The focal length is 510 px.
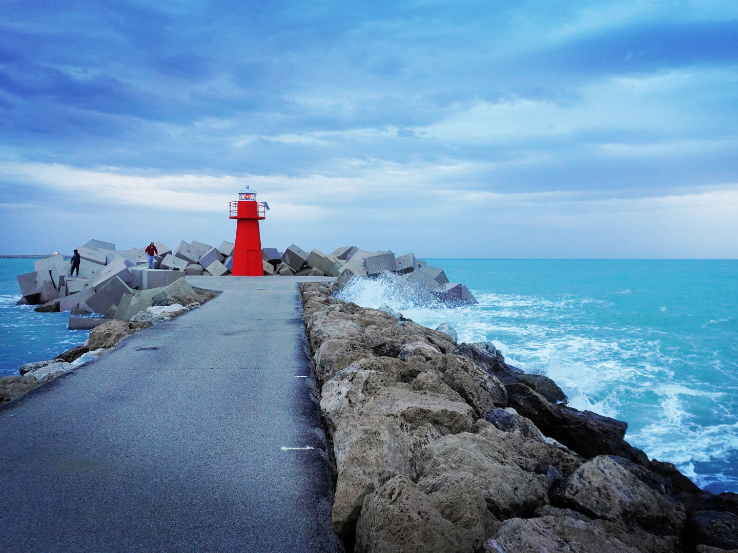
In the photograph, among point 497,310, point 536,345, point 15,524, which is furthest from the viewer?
point 497,310

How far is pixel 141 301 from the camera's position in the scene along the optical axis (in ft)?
43.7

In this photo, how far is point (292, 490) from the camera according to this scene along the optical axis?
2752mm

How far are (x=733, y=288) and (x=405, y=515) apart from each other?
165 feet

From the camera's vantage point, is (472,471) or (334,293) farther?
(334,293)

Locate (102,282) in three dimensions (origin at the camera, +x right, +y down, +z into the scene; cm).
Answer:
(-882, 23, 1747)

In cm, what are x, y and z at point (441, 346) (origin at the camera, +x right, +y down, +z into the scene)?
(108, 103, 738)

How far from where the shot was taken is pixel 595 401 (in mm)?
9214

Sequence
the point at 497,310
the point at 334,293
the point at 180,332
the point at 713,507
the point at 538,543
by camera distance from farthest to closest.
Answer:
the point at 497,310
the point at 334,293
the point at 180,332
the point at 713,507
the point at 538,543

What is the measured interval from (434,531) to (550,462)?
4.85 feet

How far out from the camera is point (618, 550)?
200 cm

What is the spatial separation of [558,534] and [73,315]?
1931 centimetres

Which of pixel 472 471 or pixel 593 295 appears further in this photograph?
pixel 593 295

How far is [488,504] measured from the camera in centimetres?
248

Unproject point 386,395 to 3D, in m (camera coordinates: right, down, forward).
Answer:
(0.13, 0.86, 3.64)

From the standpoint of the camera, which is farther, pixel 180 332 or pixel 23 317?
pixel 23 317

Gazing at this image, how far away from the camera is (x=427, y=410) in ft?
10.9

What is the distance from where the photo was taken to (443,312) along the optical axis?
64.0 ft

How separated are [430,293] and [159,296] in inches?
423

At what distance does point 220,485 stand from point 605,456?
2.19 metres

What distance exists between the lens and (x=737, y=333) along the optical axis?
1878 cm

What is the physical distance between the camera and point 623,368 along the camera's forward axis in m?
12.0

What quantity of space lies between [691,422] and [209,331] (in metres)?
8.20
